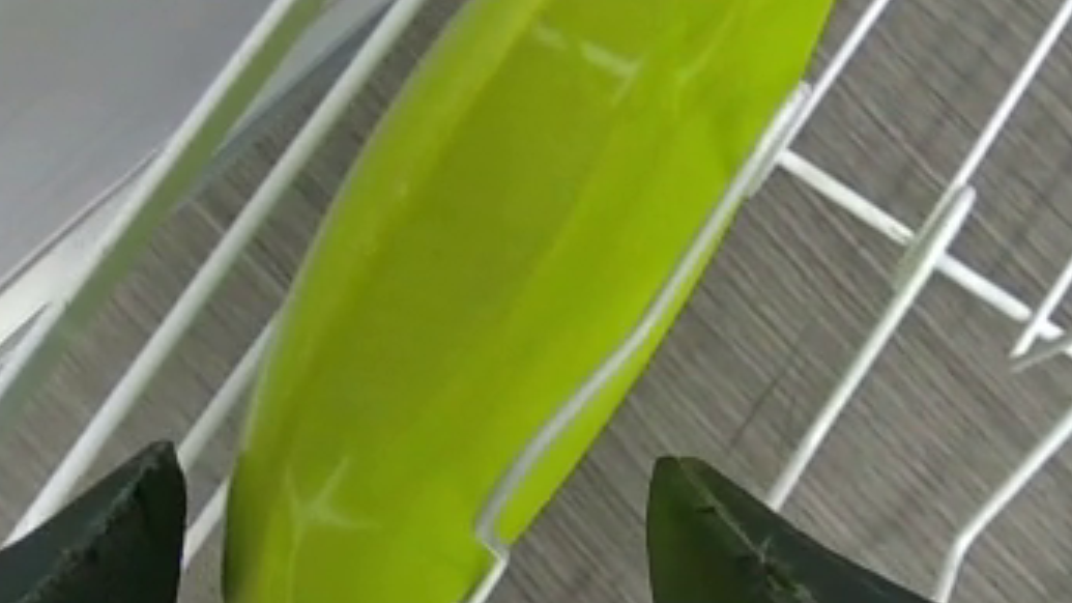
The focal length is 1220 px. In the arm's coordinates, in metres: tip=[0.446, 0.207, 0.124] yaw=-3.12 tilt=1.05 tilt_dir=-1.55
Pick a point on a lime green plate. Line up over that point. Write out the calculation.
Lime green plate: pixel (551, 163)
Spot straight below the gripper: (425, 490)
Gap right in the image ~ 0.014 m
Gap up in the image ~ 0.036 m
Image right, in the arm's axes = (cos(yaw), sin(yaw)) = (cos(-3.12), sin(-3.12)) = (-1.000, -0.022)
Image up, in the arm's axes = (-sin(yaw), cos(yaw)) = (0.022, -1.000)
Move = gap right * image right + gap up * image up = 0.014 * (-1.000, -0.022) + 0.036 * (0.022, -1.000) = (-0.013, -0.036) m
New position = tip + move = (0.446, 0.207) + (-0.013, -0.036) = (0.433, 0.171) m
Length of the move = sqrt((-0.013)**2 + (-0.036)**2) = 0.038 m
Lined up before the move (within 0.02 m)? 0.038 >= 0.02, so no
